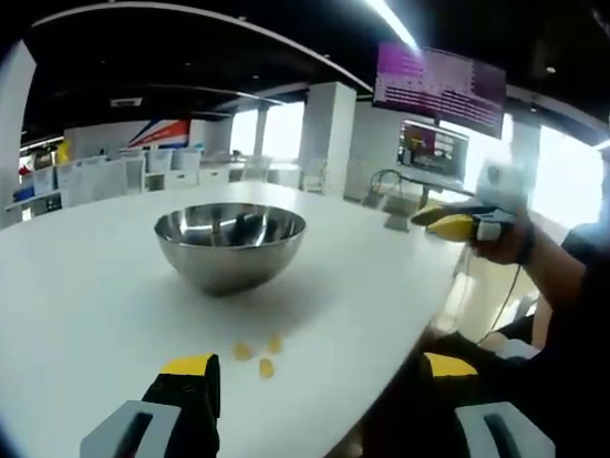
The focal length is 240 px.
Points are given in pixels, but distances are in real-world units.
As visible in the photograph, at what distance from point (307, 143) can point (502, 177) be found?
466.8 centimetres

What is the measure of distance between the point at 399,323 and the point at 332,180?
449.8cm

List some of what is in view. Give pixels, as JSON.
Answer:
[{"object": "stainless steel bowl", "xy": [229, 245]}, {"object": "large white table", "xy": [58, 308]}]

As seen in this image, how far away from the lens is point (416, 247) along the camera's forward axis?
1.736 feet

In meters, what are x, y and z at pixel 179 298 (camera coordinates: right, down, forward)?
(-0.158, 0.084, 0.255)

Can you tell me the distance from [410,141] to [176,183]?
216.9 cm

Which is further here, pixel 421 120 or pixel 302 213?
pixel 421 120

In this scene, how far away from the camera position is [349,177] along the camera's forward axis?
16.424 feet

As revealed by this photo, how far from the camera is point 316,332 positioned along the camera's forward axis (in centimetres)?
23.1

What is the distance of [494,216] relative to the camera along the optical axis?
21.1cm

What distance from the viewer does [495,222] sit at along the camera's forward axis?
0.202 metres

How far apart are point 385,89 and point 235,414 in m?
1.098

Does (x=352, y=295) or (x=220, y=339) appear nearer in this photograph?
(x=220, y=339)

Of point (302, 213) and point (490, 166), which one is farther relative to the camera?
point (302, 213)

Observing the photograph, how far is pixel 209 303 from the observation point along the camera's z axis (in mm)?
257

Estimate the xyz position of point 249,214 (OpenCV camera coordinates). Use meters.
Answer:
(-0.087, -0.023, 0.363)

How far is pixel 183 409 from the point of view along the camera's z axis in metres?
0.053

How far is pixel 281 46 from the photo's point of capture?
2774mm
